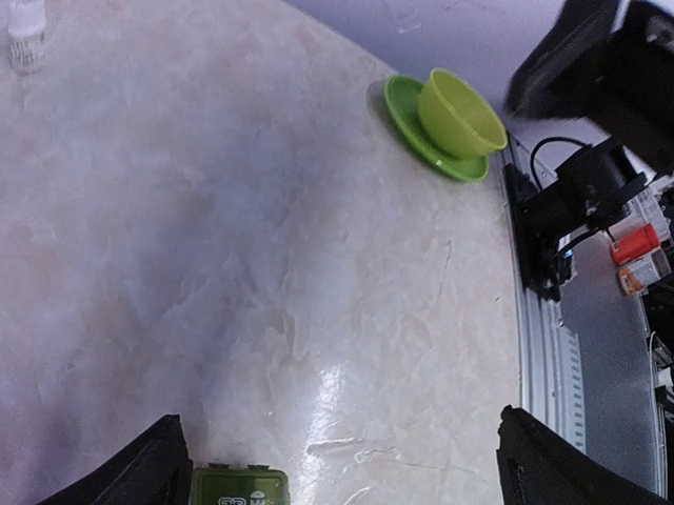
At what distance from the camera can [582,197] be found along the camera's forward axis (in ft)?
1.102

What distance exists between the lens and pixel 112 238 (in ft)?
0.553

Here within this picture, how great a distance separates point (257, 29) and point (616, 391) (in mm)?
629

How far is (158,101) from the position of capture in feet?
0.725

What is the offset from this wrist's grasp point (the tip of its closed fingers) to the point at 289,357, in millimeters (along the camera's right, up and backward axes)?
(-28, -5, -99)

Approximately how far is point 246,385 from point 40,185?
0.513ft

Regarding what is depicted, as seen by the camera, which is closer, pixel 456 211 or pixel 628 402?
pixel 456 211

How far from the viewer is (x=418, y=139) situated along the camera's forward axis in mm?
345

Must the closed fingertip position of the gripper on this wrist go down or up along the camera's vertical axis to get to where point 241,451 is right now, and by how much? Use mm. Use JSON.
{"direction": "down", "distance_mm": 44}

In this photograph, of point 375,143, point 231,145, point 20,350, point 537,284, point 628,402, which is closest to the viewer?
point 20,350

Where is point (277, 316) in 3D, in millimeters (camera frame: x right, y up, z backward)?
(-33, -35, -201)

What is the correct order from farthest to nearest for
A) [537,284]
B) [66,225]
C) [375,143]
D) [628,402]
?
[628,402] > [537,284] > [375,143] > [66,225]

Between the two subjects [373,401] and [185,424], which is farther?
[373,401]

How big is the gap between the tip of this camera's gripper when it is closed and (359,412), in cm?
11.3

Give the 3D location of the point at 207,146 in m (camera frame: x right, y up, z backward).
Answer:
(-0.085, 0.069, -0.227)

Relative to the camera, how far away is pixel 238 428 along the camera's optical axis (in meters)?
0.162

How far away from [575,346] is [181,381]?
0.411 m

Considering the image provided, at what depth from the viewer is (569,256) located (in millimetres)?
456

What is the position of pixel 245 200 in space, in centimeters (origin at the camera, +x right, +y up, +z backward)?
(-5.7, 3.3, -22.5)

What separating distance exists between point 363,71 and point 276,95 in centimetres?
14.8

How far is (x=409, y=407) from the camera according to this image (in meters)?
0.218

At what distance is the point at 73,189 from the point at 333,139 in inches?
7.91

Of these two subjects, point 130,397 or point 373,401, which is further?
point 373,401

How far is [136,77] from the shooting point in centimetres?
21.9

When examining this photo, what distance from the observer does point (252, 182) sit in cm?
23.3

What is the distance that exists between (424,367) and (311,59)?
0.999 feet

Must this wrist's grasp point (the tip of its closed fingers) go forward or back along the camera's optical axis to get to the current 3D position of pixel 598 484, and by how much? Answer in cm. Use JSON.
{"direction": "back", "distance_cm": 4.4}
